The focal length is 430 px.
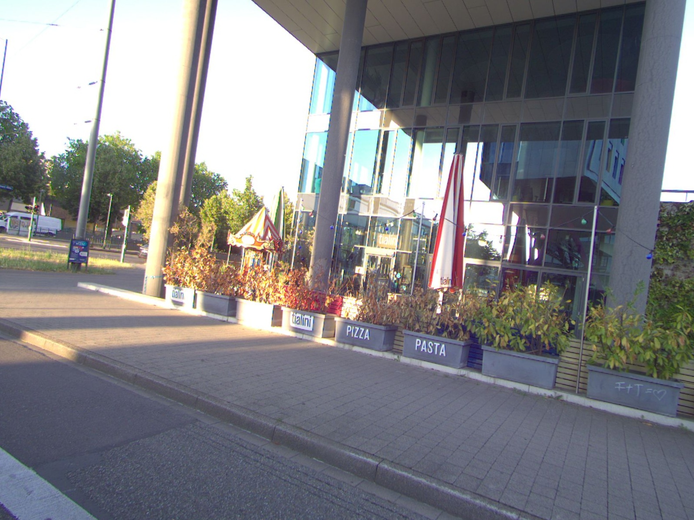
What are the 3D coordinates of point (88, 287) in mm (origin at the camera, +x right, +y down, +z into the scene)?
(-7085, 719, 12005)

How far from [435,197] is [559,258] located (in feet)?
15.7

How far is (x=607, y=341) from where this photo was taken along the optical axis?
5311mm

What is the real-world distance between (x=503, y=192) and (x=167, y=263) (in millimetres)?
10934

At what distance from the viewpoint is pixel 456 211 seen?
10511 millimetres

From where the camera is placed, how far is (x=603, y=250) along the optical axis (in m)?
13.4

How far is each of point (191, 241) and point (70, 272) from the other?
7.83 metres

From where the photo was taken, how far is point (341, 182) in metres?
12.1

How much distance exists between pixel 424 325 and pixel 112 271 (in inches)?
646

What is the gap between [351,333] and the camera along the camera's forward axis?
24.0ft

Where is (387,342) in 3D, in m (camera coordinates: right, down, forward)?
(0.68, 1.34, 7.16)

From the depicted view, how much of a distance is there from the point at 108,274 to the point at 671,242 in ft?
73.9

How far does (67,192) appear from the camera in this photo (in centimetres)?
5697

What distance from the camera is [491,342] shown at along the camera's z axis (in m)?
6.25

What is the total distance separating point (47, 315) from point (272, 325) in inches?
150

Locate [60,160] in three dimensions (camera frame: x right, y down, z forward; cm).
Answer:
(-4101, -1360, 6339)

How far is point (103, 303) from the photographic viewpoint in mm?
9570

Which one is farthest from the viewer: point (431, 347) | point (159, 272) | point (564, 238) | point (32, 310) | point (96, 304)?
point (564, 238)

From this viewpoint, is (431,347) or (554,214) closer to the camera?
(431,347)

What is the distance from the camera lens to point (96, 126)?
17389 millimetres

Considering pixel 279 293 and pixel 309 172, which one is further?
pixel 309 172

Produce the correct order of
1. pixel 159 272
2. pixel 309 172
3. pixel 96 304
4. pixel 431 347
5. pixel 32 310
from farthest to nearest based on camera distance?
pixel 309 172 > pixel 159 272 > pixel 96 304 > pixel 32 310 > pixel 431 347

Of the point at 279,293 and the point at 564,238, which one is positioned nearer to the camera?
the point at 279,293
